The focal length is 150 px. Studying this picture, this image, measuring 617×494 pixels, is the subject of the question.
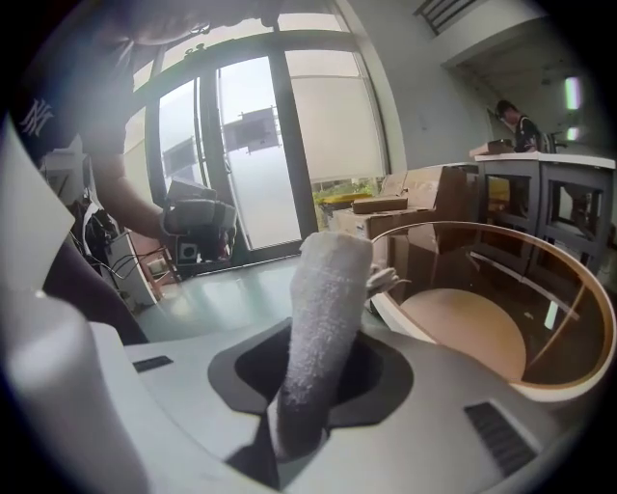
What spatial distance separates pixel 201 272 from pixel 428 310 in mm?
2049

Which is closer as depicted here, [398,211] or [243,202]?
[398,211]

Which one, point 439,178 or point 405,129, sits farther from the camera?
point 405,129

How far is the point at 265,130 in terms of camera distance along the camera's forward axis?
3.824 ft

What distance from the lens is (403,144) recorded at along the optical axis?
1073 millimetres

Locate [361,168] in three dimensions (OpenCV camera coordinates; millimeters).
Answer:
(523, -841, 1418)

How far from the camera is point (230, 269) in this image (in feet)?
5.01

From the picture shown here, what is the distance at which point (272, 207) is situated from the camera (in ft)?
4.66

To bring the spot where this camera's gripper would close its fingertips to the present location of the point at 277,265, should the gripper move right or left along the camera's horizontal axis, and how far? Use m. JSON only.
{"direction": "left", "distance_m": 0.350}

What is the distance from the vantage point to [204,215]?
0.14 meters

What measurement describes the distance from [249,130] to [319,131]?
2.299ft

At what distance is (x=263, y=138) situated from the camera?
3.900 ft

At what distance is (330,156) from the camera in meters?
1.34

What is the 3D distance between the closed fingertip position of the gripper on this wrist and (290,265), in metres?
1.30

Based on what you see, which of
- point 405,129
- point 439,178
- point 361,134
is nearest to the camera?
point 439,178

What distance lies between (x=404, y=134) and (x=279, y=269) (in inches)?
69.94

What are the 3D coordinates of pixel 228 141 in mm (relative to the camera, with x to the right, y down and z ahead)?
(-828, -1039, 1138)

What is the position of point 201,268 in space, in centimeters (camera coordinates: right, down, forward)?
(-132.6, 26.8, 147.0)

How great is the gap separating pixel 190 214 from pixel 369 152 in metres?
1.75

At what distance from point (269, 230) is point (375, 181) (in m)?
1.31

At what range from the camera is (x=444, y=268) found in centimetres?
50.6

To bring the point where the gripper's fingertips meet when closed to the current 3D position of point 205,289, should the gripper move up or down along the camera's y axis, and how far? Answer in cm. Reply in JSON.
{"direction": "down", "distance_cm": 36.3}

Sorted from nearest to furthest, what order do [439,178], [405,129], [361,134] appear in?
[439,178], [405,129], [361,134]

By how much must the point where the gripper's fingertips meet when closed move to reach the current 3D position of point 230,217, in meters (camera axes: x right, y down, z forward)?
(-0.103, -0.092, 0.072)

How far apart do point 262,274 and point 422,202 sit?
4.365ft

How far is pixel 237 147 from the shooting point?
1173mm
